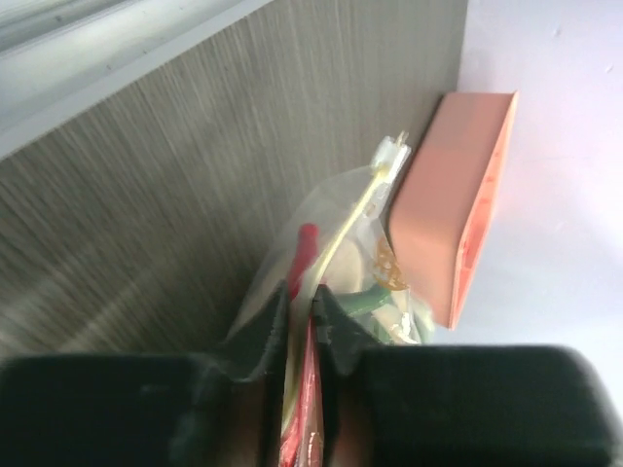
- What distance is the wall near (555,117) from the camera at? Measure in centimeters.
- 53 cm.
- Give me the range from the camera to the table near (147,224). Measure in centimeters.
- 15 cm.
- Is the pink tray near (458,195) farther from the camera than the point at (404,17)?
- Yes.
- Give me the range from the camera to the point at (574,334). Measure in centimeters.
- 79 cm.
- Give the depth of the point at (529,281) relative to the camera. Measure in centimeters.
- 76 cm.
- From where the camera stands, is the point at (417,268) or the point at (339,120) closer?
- The point at (339,120).
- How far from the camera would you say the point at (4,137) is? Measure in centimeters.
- 10 cm.
